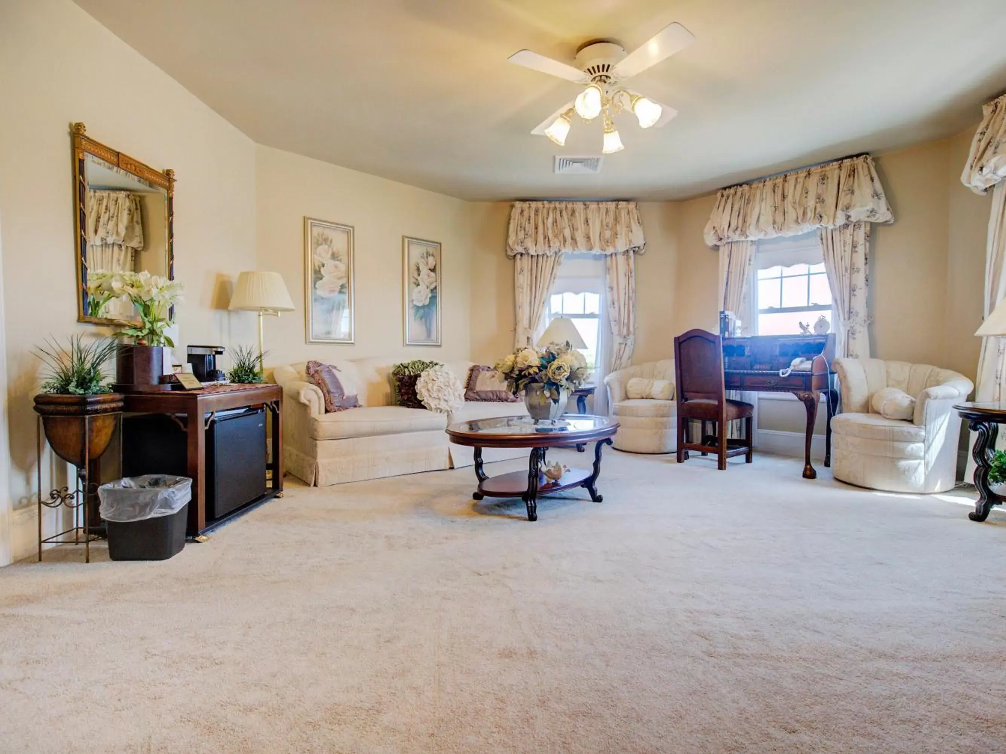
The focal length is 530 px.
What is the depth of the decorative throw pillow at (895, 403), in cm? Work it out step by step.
Opposite edges: (869, 403), (915, 403)
True size parallel to the image plane ≈ 32.0 cm
Size in the image = 915 − 869 = 46 px
Depth = focal length × true size ÷ size in the image = 530 × 32.0 ÷ 46 = 368.7 cm
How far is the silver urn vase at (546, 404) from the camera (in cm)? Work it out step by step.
Opposite edges: (523, 402), (567, 402)
True size parallel to the image plane ≈ 26.8 cm
Size in the image = 567 − 523 = 44 px
Depth = focal length × true size ÷ size in the image = 530 × 26.8 ÷ 44 = 322.8 cm
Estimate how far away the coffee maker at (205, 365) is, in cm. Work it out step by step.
Opposite edges: (186, 348), (225, 348)
True size parallel to the image plane ≈ 23.1 cm
Size in the image = 225 − 186 = 39 px
Depth = focal length × true size ÷ size in the image = 530 × 23.1 ÷ 39 = 313.9 cm
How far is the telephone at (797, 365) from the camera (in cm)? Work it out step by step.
Opposite edges: (778, 371), (812, 364)
True size parallel to the image plane ≈ 28.8 cm
Size in the image = √((812 − 778)² + (371 − 364)²) = 35 px
Depth = focal length × true size ÷ size in the image = 530 × 28.8 ÷ 35 = 436.1 cm
